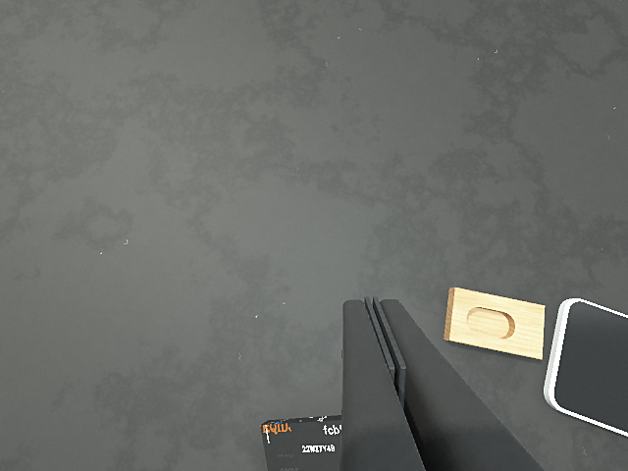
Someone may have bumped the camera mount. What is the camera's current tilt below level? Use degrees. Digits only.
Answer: 77
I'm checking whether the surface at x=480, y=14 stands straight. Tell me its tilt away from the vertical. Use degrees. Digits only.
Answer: 90
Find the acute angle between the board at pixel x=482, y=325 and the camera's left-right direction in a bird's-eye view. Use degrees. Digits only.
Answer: 11
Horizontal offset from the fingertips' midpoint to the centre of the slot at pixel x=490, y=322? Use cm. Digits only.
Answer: 10.5
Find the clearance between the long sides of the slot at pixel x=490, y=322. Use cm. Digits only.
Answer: 1.7
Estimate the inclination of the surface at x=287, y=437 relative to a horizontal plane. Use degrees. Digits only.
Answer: 32
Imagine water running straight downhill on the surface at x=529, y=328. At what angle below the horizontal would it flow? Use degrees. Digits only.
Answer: 0
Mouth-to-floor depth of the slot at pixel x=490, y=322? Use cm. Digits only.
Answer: 0.7
